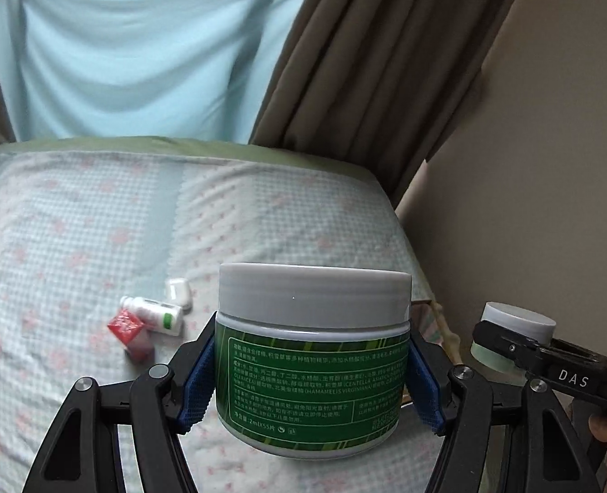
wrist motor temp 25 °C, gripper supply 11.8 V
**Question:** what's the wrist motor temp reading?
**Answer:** 25 °C

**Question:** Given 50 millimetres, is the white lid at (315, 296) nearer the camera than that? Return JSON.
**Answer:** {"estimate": false}

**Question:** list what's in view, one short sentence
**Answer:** There is a green jar with a white lid, a second gripper with a white-lidded container, a small white bottle, a red item, a small white case, a patterned bed cover and curtains.

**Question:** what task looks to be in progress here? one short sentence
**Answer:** A gripper is holding a jar above a bed.

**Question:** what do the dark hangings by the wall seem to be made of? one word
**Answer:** Fabric

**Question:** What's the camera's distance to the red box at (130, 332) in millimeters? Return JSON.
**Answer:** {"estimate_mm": 298}

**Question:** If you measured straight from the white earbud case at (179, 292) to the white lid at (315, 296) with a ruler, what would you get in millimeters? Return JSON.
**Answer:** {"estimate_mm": 440}

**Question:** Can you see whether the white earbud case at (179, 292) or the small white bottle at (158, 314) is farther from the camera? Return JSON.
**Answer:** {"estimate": "white earbud case"}

